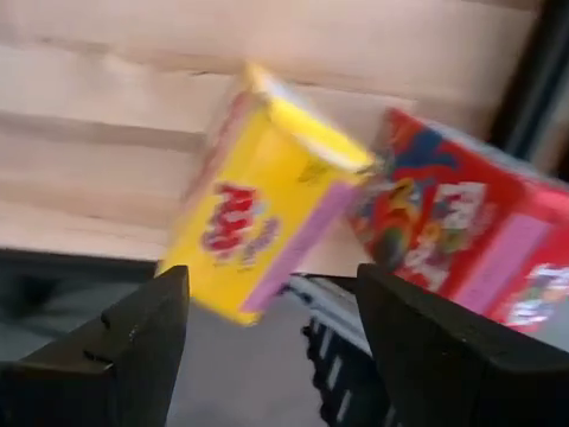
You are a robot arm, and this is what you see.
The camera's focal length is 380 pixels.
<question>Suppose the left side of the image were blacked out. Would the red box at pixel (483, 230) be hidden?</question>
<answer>no</answer>
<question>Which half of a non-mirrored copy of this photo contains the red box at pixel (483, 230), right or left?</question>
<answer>right</answer>
